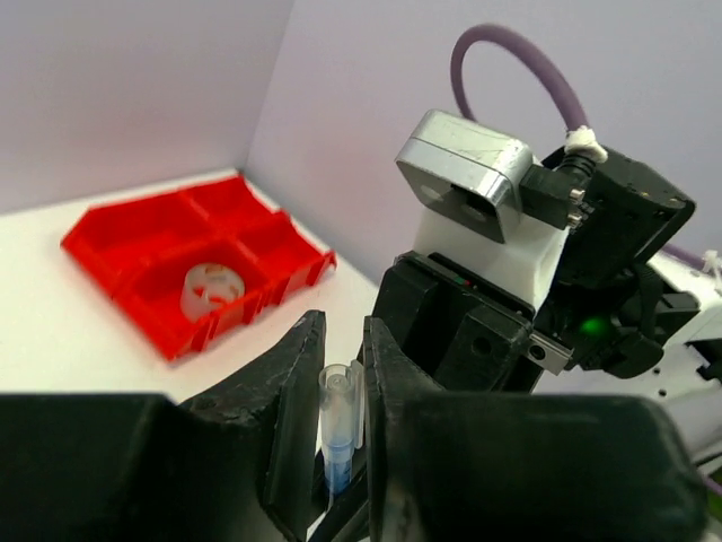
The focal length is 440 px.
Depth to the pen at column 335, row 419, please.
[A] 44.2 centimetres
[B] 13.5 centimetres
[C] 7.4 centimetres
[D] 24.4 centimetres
[B] 13.5 centimetres
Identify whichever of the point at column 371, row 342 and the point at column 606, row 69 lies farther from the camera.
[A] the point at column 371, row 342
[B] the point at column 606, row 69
[B] the point at column 606, row 69
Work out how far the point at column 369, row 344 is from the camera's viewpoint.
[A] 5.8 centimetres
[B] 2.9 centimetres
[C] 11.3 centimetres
[C] 11.3 centimetres
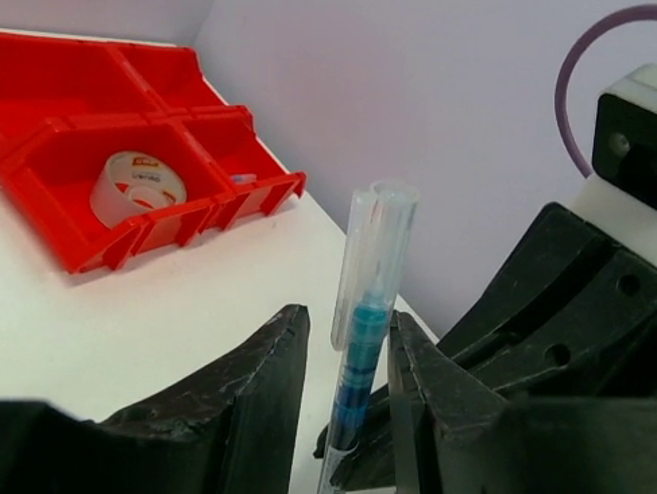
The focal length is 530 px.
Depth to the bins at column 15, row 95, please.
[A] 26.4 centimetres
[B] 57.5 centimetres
[B] 57.5 centimetres
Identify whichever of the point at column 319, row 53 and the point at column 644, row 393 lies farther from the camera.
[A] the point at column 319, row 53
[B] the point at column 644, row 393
[A] the point at column 319, row 53
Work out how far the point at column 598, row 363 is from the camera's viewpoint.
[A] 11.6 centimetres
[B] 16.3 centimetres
[B] 16.3 centimetres
